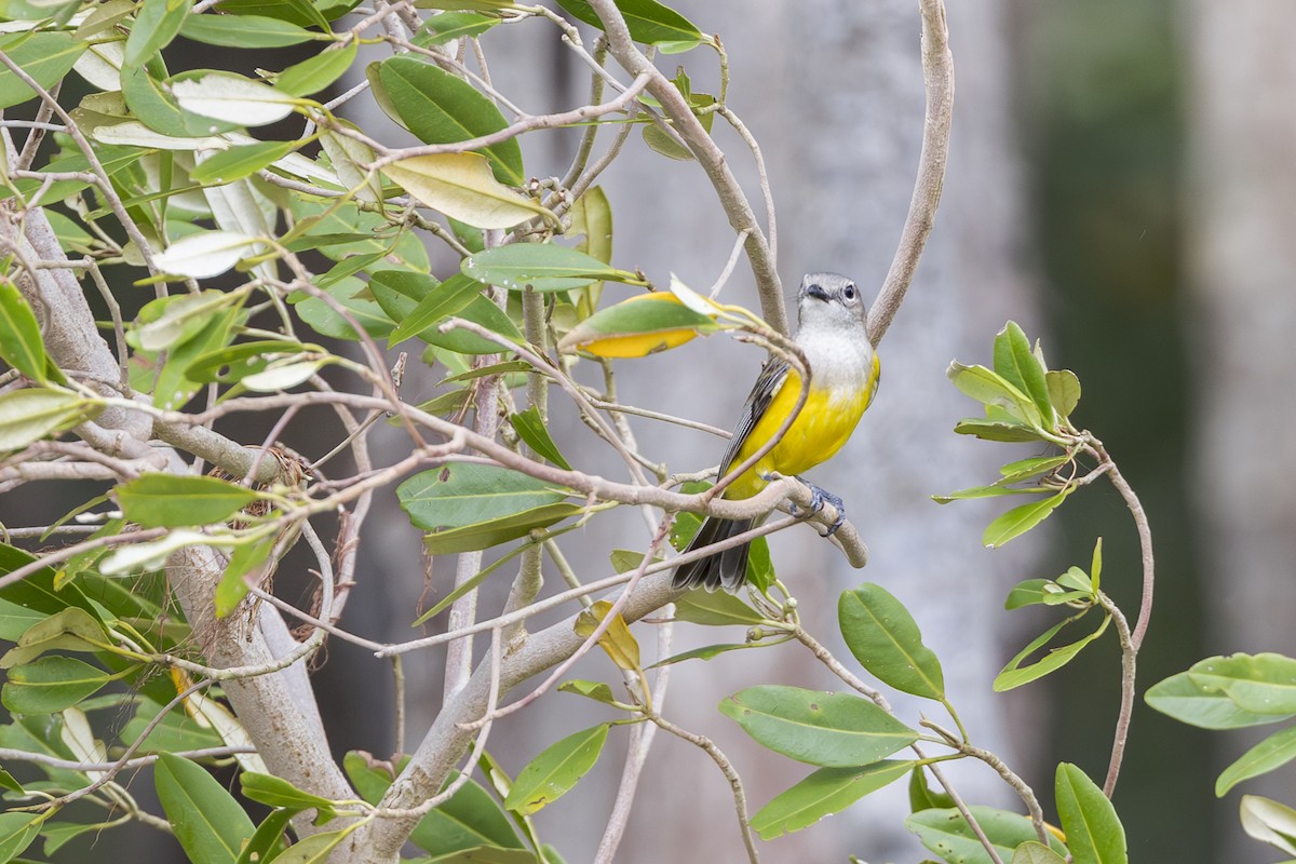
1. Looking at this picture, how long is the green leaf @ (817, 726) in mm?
It's about 74 mm long.
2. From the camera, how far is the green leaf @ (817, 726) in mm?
745 mm from the camera.
